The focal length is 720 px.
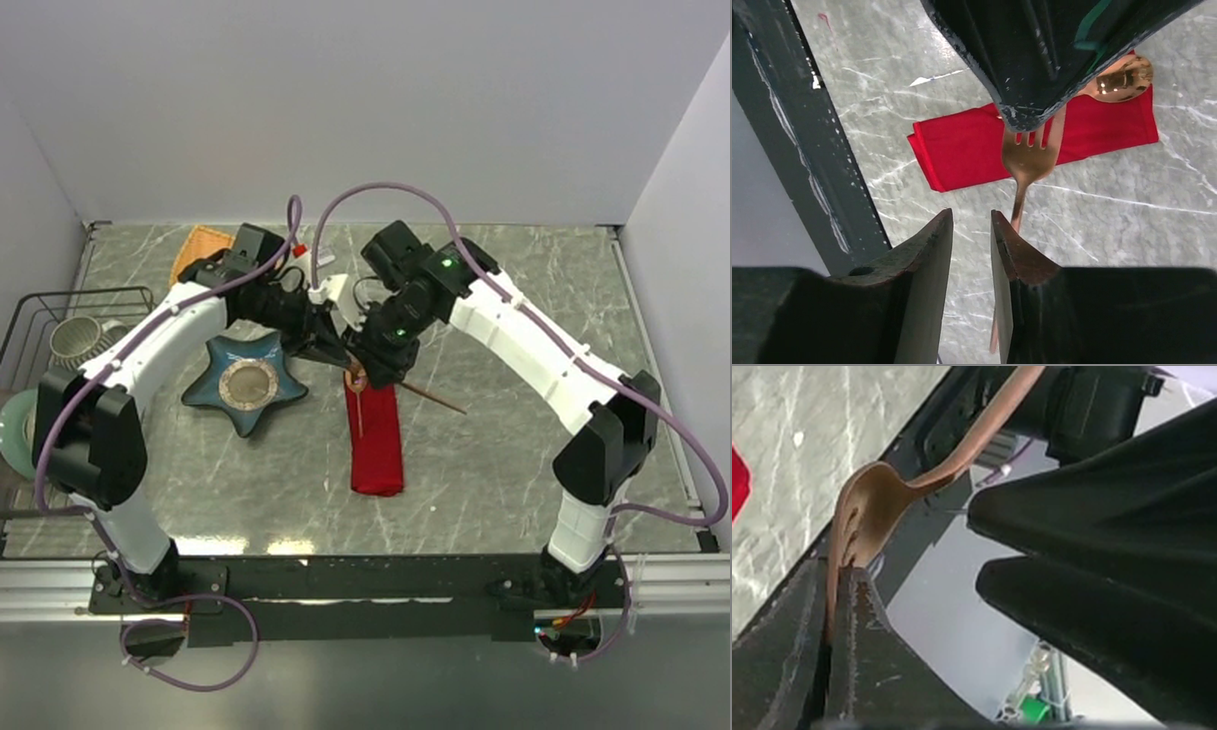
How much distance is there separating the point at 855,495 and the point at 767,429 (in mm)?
256

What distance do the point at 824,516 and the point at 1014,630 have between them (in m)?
0.44

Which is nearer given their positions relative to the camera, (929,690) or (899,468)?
(929,690)

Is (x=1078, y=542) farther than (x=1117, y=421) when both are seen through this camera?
No

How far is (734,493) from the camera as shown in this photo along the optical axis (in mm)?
340

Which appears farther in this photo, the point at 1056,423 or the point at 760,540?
the point at 1056,423

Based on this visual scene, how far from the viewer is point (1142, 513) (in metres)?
0.16

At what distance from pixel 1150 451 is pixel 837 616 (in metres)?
0.10

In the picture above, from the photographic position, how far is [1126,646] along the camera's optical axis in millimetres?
171

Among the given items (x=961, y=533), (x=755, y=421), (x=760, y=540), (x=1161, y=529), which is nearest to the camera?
(x=1161, y=529)

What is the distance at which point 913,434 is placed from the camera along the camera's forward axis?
0.52 m

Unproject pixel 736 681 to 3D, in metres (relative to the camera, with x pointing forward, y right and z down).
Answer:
(0.082, -0.028, 0.016)

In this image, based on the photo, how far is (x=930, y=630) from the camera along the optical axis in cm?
65.4

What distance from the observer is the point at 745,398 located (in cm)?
36.1

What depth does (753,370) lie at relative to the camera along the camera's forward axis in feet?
1.18

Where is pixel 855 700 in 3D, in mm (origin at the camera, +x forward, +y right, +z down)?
(78, -13, 16)

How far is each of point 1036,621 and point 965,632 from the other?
553 mm

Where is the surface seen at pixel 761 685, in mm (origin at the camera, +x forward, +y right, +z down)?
(81, -24, 16)

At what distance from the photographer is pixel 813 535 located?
1.494ft

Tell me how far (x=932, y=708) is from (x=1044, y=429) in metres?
0.49

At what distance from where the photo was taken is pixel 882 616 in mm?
110

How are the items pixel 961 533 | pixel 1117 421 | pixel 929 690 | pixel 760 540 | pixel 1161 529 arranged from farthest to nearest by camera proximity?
pixel 961 533
pixel 1117 421
pixel 760 540
pixel 1161 529
pixel 929 690

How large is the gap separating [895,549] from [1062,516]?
0.39m
